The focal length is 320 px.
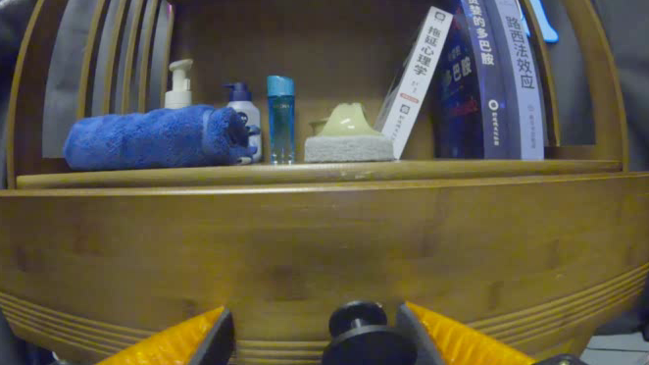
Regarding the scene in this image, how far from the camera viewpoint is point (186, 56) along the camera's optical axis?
1.662 feet

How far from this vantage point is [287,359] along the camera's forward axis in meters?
0.148

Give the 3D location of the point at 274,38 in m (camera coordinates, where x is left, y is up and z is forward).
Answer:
(0.088, 0.296, 0.517)

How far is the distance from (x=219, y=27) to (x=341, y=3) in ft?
0.771

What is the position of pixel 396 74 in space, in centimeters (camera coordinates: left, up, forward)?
(-11.8, 20.3, 48.9)

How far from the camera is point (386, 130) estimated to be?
0.378 metres

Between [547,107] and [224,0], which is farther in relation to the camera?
[224,0]

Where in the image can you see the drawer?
(308, 257)

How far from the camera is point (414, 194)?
0.147m

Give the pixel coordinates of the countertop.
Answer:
[318, 173]

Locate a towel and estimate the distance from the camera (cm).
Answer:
(151, 137), 23.2 cm

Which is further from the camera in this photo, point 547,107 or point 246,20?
point 246,20

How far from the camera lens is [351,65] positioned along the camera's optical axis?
0.529 meters

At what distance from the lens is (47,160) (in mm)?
210

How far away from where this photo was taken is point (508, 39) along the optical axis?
0.293m

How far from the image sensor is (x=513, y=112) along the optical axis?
0.313 metres

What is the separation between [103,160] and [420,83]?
35.7 centimetres

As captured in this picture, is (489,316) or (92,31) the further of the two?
(92,31)

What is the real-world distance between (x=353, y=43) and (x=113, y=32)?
397 mm

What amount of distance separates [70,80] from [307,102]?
20.38 inches
